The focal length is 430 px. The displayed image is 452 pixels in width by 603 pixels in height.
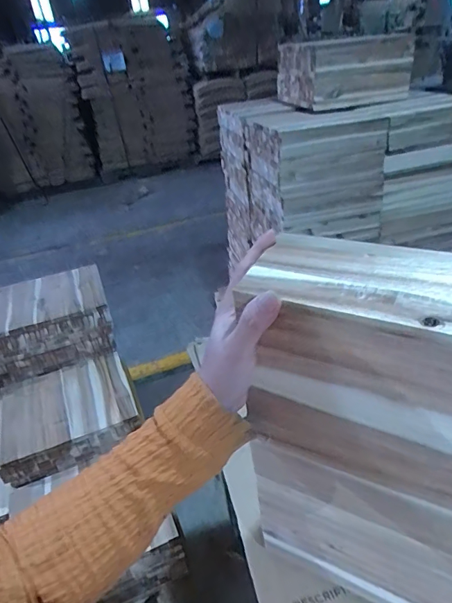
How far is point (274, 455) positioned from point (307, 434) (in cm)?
5.7

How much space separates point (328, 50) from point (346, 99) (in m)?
0.186

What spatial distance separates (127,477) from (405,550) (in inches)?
10.57

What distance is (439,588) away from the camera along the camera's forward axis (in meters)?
0.413

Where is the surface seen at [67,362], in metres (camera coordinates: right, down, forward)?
(-0.553, 0.214, 1.511)

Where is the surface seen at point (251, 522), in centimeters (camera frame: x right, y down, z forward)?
(3.5, 30.6, 59.7)

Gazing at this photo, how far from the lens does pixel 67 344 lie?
1.468 m

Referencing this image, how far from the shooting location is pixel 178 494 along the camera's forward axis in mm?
358

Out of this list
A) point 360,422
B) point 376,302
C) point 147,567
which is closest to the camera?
point 376,302

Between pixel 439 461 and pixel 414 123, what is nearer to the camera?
pixel 439 461

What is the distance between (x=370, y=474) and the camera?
1.184 ft

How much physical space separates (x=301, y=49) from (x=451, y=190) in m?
0.737

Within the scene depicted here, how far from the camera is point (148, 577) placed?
44.32 inches

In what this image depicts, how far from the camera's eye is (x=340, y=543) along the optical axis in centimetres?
44.9

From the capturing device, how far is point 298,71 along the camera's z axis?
1.672 m

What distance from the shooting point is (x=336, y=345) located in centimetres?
30.4

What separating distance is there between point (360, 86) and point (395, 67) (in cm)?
13.2

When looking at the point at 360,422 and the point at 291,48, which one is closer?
the point at 360,422

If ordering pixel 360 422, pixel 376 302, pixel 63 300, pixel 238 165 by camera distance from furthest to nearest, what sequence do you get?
pixel 238 165
pixel 63 300
pixel 360 422
pixel 376 302

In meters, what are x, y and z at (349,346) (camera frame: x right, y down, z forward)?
(0.085, 0.031, 0.299)

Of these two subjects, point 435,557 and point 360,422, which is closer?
point 360,422

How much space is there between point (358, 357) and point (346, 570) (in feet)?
1.025

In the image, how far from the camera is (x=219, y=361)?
33.0cm
